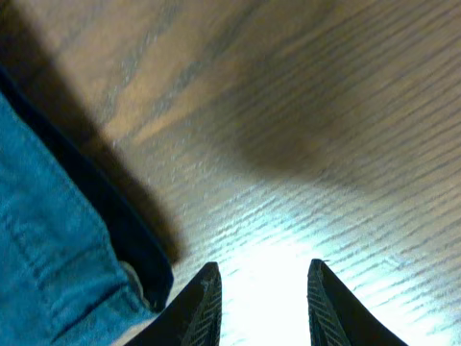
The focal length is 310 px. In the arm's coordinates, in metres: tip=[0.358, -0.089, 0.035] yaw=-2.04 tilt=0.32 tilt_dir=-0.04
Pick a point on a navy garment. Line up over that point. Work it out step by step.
Navy garment: at (46, 292)
Spot straight below the gripper: (276, 233)
Error right in the image ≈ -0.100 m
Error up in the image ≈ -0.025 m
Image right, in the arm's axes = (cos(yaw), sin(yaw)) = (cos(-2.04), sin(-2.04)) = (-0.452, -0.892)
Image up, in the arm's axes = (-sin(yaw), cos(yaw)) = (0.892, -0.452)
Move = error right · image right + error up · image up = -0.100 · (-0.452, -0.892) + (-0.025) · (0.892, -0.452) = (0.023, 0.101) m
New position = tip + move = (0.358, -0.089) + (0.023, 0.101) = (0.381, 0.012) m
Length of the move = √(0.023² + 0.101²) = 0.104 m
Lined up already (within 0.02 m)? 0.104 ≥ 0.02, so no
